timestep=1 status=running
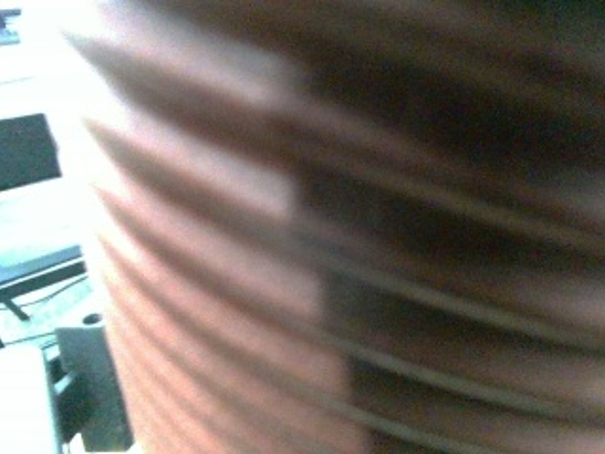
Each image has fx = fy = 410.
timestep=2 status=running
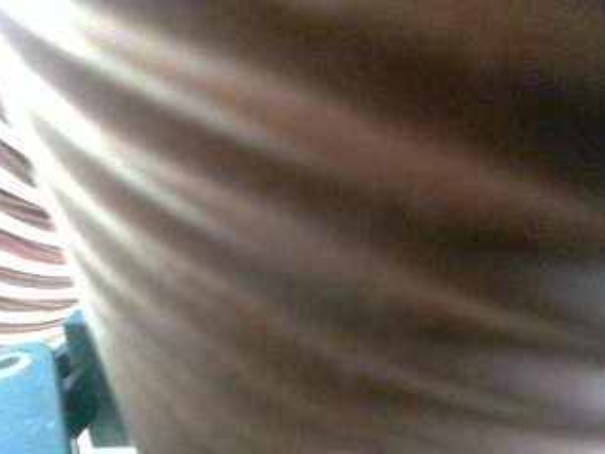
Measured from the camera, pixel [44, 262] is 0.148 m away.
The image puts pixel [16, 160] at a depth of 0.126 m.
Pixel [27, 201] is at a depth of 0.133 m.
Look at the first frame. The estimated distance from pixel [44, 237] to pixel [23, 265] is 0.097 m.
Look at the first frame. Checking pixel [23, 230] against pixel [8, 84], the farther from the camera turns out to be pixel [8, 84].
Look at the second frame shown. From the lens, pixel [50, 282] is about 0.155 m away.
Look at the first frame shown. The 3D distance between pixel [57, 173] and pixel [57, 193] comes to 0.322 m.
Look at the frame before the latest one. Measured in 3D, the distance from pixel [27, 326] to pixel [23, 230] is 0.468 m.
